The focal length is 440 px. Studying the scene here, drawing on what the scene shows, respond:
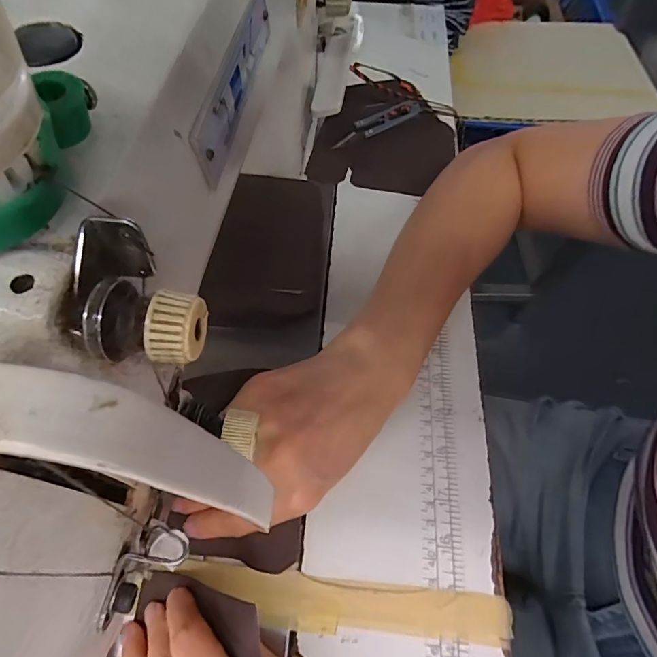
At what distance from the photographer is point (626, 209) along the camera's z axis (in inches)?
10.61

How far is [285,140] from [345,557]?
0.975ft

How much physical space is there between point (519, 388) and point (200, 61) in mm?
1216

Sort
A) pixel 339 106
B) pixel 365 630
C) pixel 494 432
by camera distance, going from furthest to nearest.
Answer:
pixel 494 432
pixel 339 106
pixel 365 630

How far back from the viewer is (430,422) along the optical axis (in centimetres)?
29.8

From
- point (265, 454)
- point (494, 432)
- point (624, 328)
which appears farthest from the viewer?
point (624, 328)

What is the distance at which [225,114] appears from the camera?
15.2 centimetres

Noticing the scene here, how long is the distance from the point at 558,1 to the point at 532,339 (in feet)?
2.379

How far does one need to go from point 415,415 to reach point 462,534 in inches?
2.88

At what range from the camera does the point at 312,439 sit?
22.1 centimetres

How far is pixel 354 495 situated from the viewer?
0.911 ft

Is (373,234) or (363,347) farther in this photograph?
(373,234)

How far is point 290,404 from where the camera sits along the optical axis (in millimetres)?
226

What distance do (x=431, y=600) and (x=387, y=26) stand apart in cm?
58.4

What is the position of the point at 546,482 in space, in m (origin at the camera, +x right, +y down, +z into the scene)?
(0.213, 0.151, 0.455)

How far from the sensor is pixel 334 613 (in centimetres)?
24.4

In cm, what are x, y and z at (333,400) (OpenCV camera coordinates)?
(0.2, 3.7, 23.4)

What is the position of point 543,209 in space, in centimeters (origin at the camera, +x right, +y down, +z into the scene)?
(15.5, -8.6, 32.5)

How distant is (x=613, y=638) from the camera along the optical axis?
345 millimetres

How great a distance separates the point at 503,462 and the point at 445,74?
1.429 ft

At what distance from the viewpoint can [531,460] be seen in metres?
0.465

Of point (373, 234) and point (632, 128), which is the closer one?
point (632, 128)
